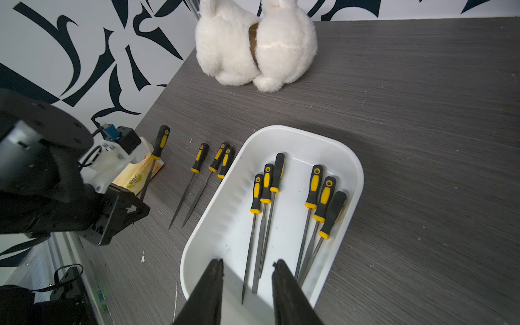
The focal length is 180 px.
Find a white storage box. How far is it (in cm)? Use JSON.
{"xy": [281, 131], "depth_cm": 26.7}
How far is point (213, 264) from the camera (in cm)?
8.9
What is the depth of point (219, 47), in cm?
34.0
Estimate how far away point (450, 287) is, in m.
0.185
